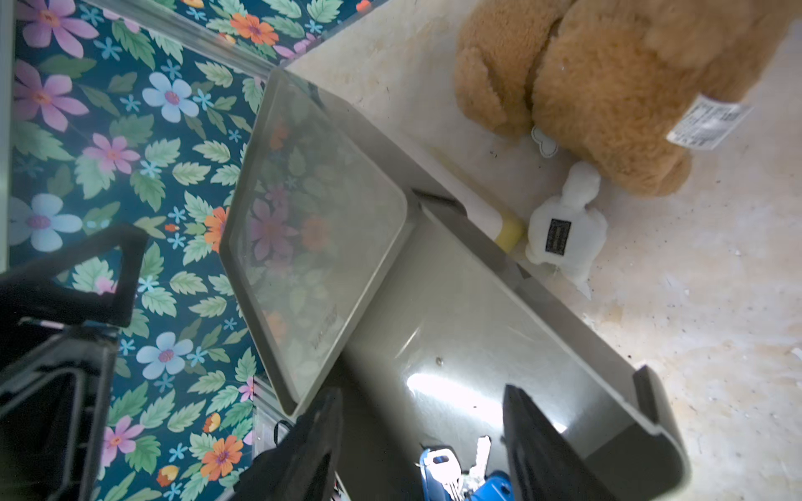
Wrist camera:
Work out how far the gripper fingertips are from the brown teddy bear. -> 8 inches.
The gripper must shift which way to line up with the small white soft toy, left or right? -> Right.
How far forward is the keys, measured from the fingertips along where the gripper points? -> 2 inches.
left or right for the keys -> Right.
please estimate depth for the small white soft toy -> 10 inches.
